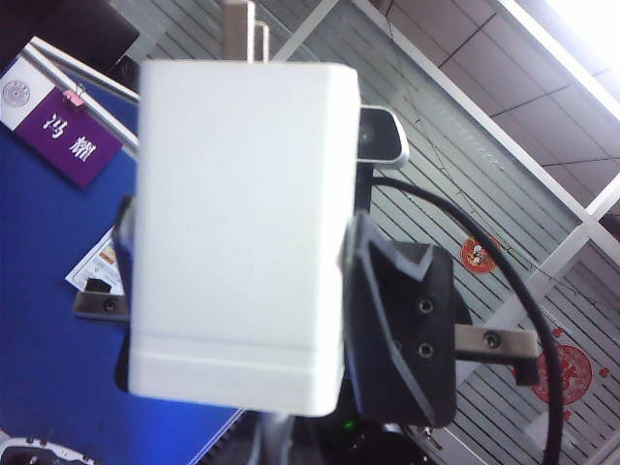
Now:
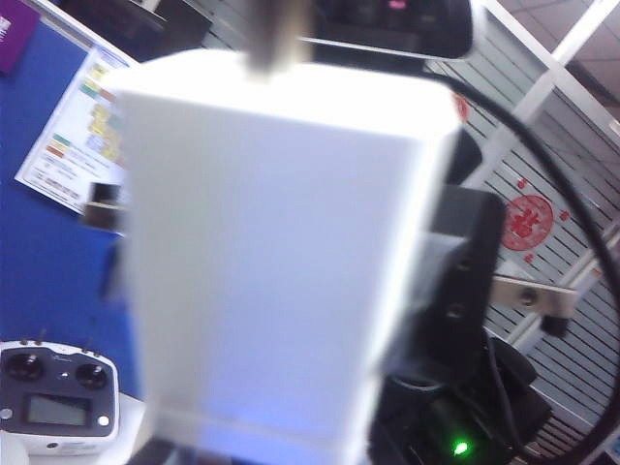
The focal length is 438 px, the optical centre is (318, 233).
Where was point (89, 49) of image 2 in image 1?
hidden
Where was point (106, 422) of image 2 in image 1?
out of view
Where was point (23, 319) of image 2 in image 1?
[36, 416]
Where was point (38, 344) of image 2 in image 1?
[43, 444]
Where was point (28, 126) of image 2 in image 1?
[89, 234]
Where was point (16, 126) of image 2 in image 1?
[79, 232]
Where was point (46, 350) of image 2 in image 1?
[49, 452]
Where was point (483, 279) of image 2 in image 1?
moved
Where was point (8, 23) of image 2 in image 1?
[94, 148]
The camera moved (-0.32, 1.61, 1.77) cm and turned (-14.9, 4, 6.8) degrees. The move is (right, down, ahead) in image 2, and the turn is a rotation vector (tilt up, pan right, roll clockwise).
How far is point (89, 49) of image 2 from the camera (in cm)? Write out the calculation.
Match in image 1: hidden, so can't triangulate
Estimated depth: about 44.6 cm
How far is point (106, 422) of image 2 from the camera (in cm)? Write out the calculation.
Match in image 1: out of view, so can't triangulate
Estimated depth: about 54.4 cm
